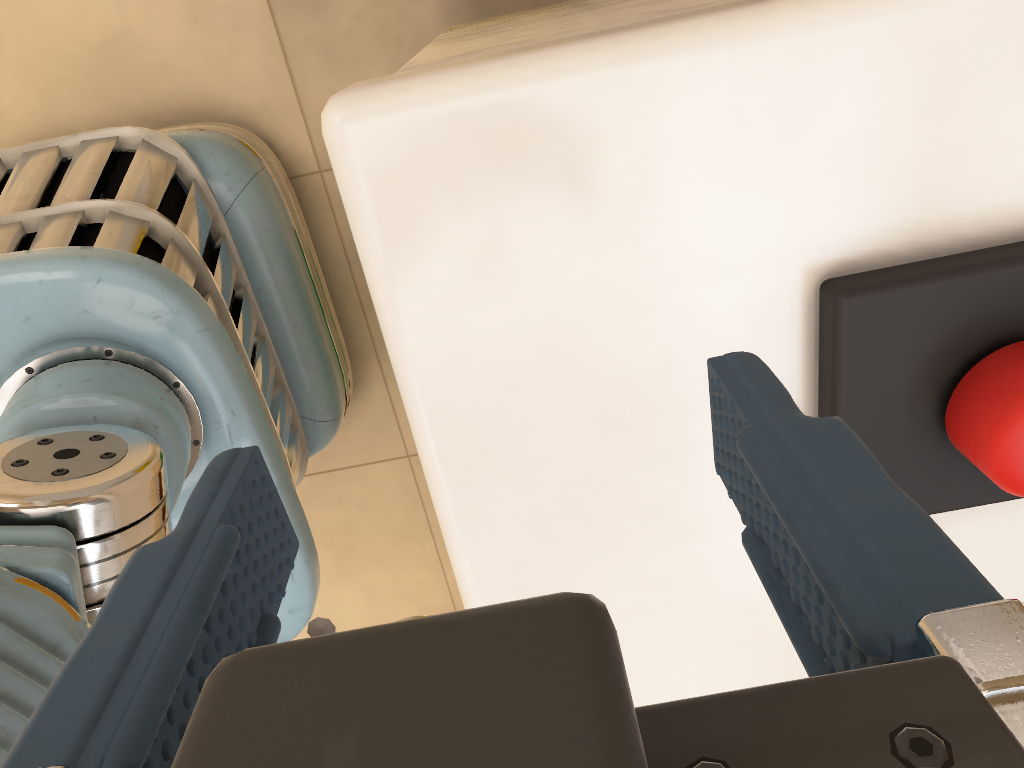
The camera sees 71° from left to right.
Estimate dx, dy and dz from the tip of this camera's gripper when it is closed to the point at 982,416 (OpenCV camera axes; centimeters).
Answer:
(16.8, -0.4, 9.4)

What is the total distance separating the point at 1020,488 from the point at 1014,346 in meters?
0.05

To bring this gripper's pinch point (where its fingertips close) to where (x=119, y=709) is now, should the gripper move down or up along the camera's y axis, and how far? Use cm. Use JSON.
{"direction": "down", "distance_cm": 2.7}

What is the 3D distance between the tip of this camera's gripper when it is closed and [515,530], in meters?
0.17

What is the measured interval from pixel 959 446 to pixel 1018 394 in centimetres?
3.4

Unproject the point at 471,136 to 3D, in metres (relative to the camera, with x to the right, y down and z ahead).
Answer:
(-0.013, -0.082, 0.240)

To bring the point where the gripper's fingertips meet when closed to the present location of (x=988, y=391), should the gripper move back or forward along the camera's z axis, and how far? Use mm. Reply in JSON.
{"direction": "forward", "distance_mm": 94}

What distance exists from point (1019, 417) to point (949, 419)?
30mm

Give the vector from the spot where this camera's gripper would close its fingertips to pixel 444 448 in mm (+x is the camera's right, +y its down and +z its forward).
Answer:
(-23, 11, 138)

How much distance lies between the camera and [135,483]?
0.45 metres

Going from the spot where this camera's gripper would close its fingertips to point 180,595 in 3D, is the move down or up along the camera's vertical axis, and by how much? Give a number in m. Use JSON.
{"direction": "down", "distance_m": 0.018}

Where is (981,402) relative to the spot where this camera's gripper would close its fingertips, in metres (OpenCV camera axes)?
(0.168, -0.009, 0.096)

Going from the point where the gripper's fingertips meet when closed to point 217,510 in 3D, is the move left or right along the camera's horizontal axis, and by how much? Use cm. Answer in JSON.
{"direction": "left", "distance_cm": 5.0}

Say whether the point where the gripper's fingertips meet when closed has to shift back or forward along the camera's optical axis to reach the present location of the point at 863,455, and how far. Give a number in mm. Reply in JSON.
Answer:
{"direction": "back", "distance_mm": 47}

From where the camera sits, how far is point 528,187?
248 millimetres

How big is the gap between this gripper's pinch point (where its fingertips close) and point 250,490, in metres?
0.05

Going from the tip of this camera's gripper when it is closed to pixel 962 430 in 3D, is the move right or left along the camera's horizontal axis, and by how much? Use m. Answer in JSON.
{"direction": "right", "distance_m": 0.167}

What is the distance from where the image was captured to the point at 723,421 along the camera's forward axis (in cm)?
14.1

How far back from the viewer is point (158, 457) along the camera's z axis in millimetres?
479

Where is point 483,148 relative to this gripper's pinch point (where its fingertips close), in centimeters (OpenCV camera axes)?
(-0.5, -9.4, 8.4)
